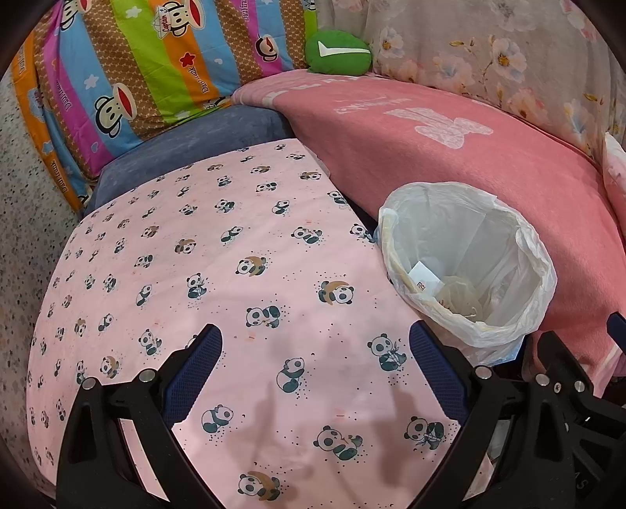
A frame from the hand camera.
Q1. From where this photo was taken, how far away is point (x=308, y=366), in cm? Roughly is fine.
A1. 19 cm

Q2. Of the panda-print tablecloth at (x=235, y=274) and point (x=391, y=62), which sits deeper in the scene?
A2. point (x=391, y=62)

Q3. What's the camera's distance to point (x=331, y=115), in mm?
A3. 530 mm

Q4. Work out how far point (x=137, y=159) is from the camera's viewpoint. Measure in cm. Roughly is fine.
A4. 61 cm

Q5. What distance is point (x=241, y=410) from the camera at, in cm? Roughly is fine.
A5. 17 cm

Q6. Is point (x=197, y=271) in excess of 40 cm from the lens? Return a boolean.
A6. false

